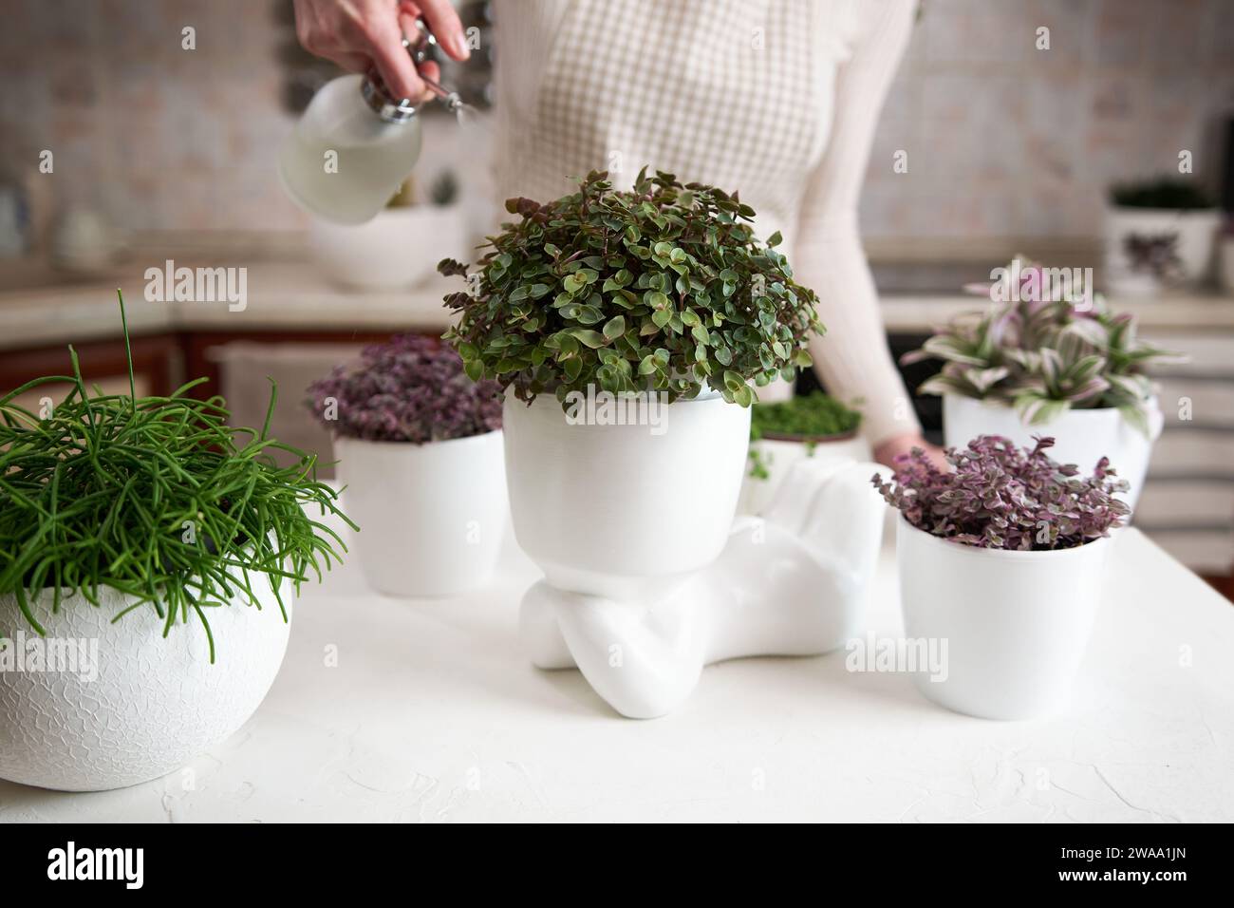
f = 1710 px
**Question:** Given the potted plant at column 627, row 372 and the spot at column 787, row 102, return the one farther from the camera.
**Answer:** The spot at column 787, row 102.

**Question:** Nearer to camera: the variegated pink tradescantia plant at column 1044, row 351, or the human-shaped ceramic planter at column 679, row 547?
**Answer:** The human-shaped ceramic planter.

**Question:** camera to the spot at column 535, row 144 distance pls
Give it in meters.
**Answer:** 1.563 m.

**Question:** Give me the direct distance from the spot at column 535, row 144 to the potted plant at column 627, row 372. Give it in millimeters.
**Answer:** 705 mm.

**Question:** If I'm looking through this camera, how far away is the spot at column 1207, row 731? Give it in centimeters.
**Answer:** 97.7 cm.

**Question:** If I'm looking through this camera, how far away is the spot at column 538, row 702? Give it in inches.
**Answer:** 39.9 in.

